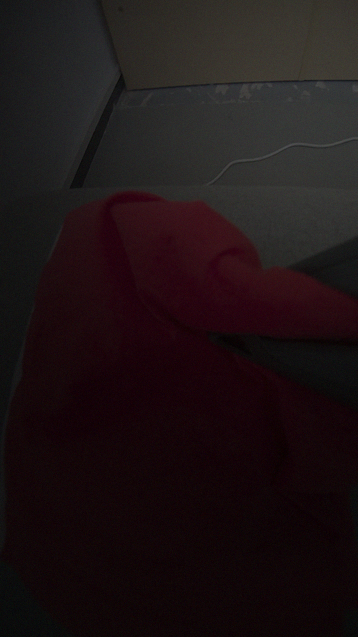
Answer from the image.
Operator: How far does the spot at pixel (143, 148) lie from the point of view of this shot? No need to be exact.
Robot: 695 mm.
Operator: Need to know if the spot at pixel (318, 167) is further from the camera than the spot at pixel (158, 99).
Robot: No.
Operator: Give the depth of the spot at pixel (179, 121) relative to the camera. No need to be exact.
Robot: 708 mm.
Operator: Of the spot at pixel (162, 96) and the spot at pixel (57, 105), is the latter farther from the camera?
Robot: No.
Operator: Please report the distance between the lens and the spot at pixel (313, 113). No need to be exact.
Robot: 663 mm.
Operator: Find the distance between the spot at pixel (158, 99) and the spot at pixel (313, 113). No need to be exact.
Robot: 467 mm.
